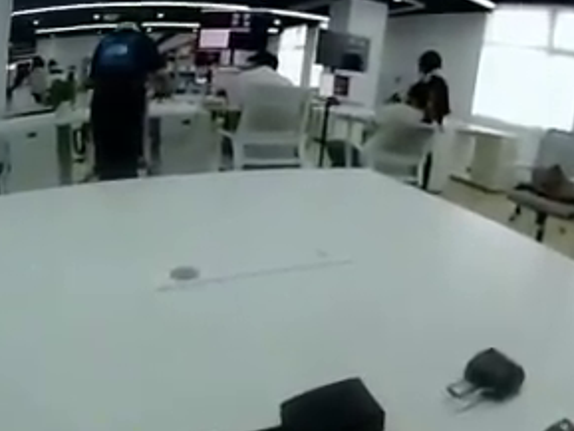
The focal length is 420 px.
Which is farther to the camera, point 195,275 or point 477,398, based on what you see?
point 195,275

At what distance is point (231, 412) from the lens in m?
0.321

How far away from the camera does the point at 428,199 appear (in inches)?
40.38

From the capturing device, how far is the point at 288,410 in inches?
11.72

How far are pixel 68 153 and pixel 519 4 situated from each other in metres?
5.655

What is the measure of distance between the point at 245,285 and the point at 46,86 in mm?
3976

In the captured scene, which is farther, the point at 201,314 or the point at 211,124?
the point at 211,124

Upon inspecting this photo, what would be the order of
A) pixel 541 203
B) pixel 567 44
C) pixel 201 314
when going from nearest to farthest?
pixel 201 314
pixel 541 203
pixel 567 44

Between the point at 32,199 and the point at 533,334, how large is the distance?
1.000 meters

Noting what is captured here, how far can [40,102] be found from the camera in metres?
3.489

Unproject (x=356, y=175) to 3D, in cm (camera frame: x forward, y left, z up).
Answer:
(121.0, -20.0, 11.6)

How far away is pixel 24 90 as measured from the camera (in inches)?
142.06

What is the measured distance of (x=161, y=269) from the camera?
1.855 feet

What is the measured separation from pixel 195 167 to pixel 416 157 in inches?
71.08

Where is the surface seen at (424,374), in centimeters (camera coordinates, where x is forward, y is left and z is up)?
(37.4, -13.2, -15.5)

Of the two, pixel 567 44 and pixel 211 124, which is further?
pixel 567 44

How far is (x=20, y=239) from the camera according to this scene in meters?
0.633

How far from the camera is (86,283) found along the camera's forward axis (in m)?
0.510

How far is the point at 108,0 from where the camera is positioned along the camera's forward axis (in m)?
5.316

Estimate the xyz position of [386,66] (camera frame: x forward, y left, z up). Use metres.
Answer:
(6.678, -1.604, 2.553)

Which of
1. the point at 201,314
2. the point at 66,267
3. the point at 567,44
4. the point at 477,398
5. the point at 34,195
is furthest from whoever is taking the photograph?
the point at 567,44

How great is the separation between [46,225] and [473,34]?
6.181 metres

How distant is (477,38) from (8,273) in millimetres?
6280
